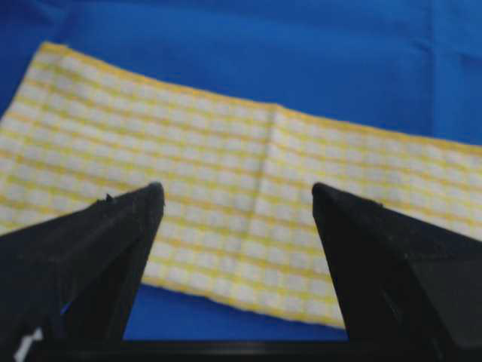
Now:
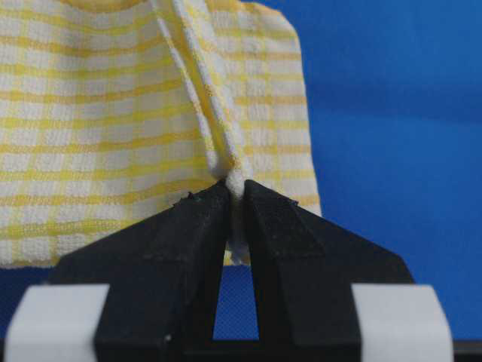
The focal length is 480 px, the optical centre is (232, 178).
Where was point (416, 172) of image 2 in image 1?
out of view
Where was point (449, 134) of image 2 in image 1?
out of view
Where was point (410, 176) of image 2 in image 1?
out of view
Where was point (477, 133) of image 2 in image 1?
out of view
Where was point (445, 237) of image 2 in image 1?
out of view
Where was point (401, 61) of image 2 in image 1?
out of view
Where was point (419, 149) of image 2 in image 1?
out of view
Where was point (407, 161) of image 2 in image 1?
out of view
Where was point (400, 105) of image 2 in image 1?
out of view
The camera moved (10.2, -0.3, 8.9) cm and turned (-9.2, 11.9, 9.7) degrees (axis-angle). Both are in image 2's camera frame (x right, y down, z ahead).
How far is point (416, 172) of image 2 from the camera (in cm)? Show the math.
Match in image 1: out of view, so can't triangulate
Estimated depth ≈ 24.5 cm
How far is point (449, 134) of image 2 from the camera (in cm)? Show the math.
Match in image 1: out of view, so can't triangulate
Estimated depth ≈ 25.7 cm
